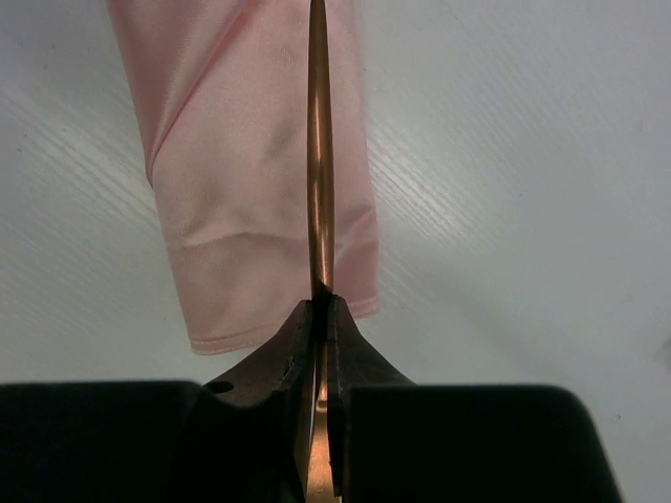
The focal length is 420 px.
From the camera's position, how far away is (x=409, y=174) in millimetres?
193

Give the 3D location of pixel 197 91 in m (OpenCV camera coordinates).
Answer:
(-0.054, -0.063, 0.158)

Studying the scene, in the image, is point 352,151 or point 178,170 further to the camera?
point 352,151

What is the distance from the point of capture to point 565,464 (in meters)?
0.030

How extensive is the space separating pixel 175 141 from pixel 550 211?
0.181m

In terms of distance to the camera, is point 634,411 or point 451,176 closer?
point 451,176

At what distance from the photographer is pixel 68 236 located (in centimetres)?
17.8

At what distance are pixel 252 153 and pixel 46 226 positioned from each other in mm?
94

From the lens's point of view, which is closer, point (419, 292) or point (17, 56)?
point (17, 56)

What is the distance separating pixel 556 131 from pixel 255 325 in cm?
16.9

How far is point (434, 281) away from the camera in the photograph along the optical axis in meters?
0.213

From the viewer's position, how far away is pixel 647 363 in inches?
10.01

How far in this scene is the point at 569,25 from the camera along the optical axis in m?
0.184

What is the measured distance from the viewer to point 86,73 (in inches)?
6.32

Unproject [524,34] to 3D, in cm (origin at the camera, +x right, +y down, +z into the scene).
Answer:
(8.3, -9.8, 18.2)

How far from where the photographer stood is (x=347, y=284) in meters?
0.190

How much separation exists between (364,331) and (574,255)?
0.395 feet

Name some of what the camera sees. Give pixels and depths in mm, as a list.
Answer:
- thin copper-brown utensil (320, 158): 165 mm
- cloth (241, 178): 171 mm
